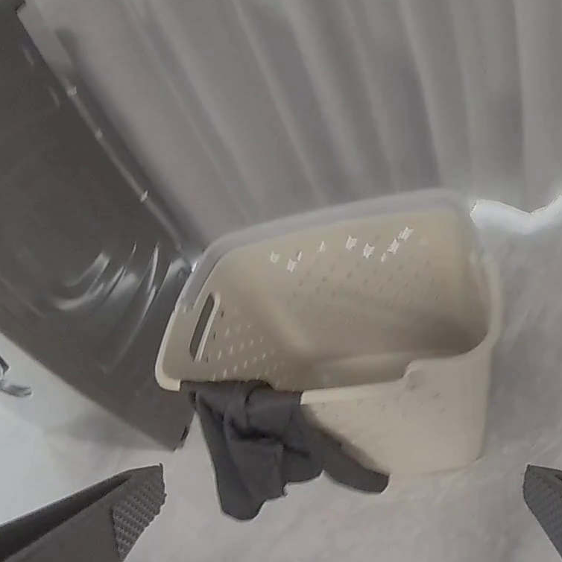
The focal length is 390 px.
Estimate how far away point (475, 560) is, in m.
0.450
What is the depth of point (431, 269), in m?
0.555
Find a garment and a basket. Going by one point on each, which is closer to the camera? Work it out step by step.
Garment: pixel (259, 440), depth: about 39.7 cm
Basket: pixel (364, 331), depth: about 69.0 cm
Comparison: 39.7 < 69.0
Closer to the camera: garment
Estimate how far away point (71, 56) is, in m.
0.624
